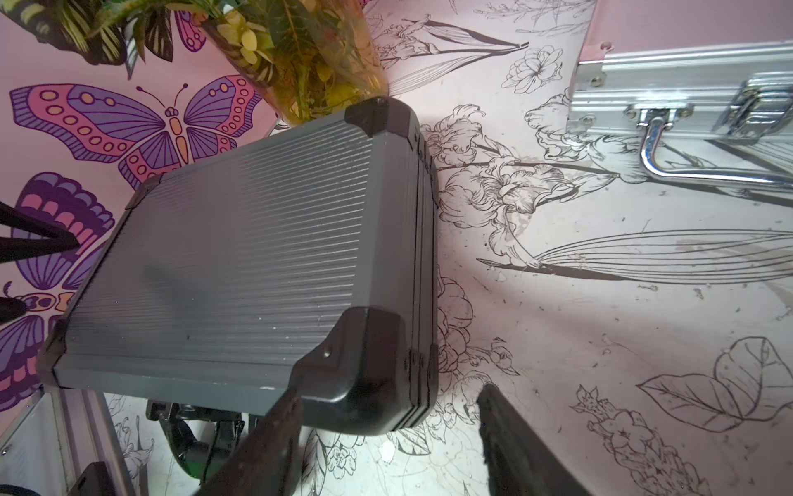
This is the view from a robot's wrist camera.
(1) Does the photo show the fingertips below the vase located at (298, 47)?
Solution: Yes.
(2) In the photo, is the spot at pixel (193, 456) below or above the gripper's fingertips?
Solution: In the photo, the spot at pixel (193, 456) is below the gripper's fingertips.
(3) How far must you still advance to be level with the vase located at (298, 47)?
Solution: The vase located at (298, 47) is 27.3 cm ahead.
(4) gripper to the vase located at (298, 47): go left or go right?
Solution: Left, no doubt.
